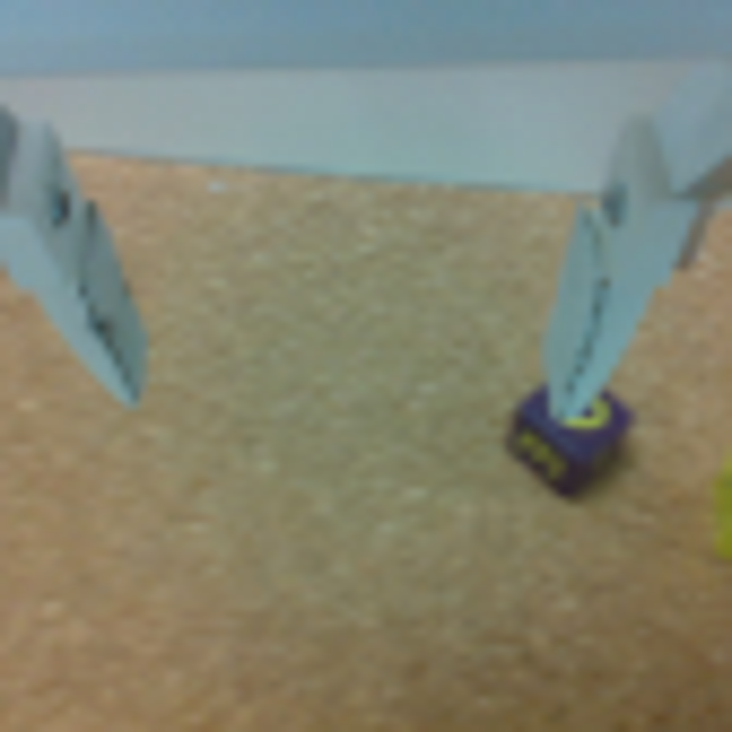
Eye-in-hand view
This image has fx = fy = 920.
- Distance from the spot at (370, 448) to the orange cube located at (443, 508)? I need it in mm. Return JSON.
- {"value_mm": null}
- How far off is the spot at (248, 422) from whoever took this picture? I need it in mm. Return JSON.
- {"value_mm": 394}
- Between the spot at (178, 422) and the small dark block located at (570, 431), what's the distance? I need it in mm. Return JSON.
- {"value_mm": 165}
